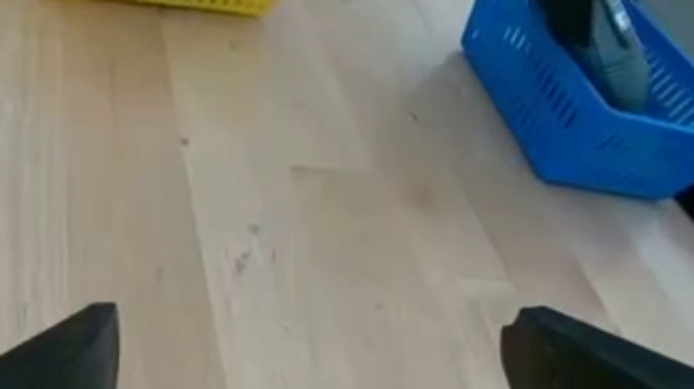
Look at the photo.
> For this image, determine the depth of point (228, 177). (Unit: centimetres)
27.9 cm
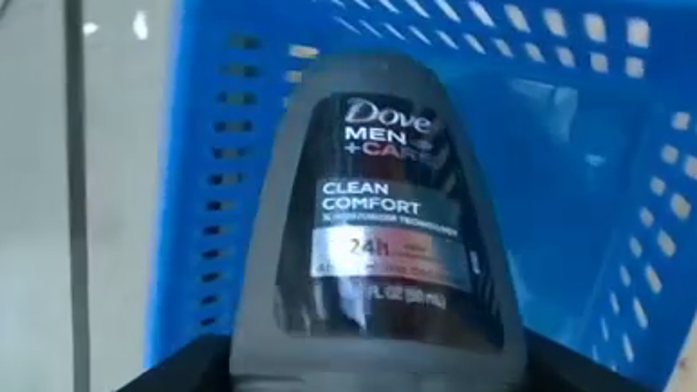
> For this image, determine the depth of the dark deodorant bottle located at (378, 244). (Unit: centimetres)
8.7 cm
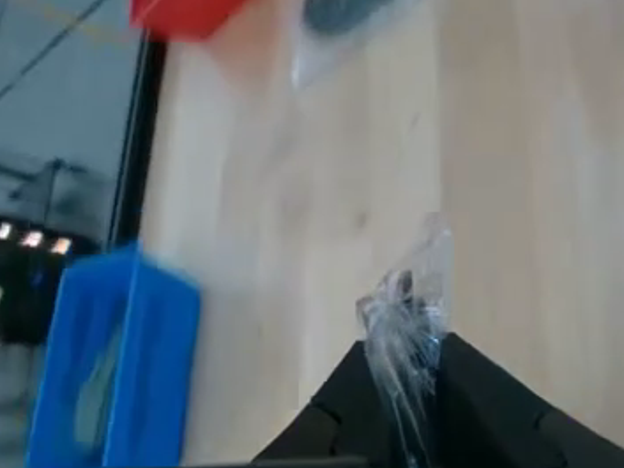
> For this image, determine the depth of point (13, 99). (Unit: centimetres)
402.6 cm
